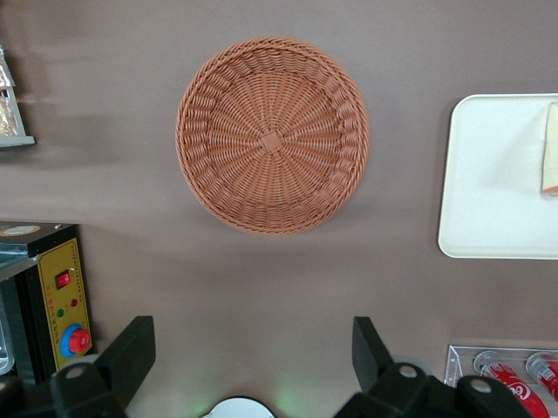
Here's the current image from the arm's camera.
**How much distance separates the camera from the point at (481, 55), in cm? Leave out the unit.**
50.6

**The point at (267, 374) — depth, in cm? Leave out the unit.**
67.2

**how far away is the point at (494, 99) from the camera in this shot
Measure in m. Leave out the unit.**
0.518

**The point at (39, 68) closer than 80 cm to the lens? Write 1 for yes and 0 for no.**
1

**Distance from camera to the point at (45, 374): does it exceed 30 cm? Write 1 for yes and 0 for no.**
1

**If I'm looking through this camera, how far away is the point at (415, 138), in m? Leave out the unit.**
0.542

